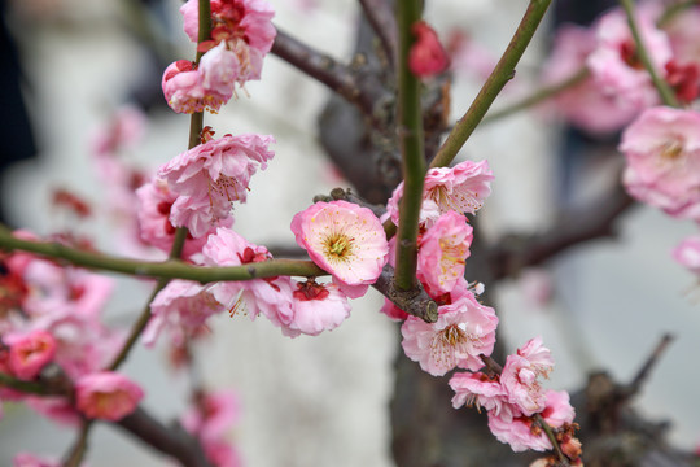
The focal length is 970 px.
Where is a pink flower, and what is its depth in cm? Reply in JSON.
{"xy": [213, 179], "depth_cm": 25.2}
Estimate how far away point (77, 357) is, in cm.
36.3
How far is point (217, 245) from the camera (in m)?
0.244
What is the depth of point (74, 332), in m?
0.361
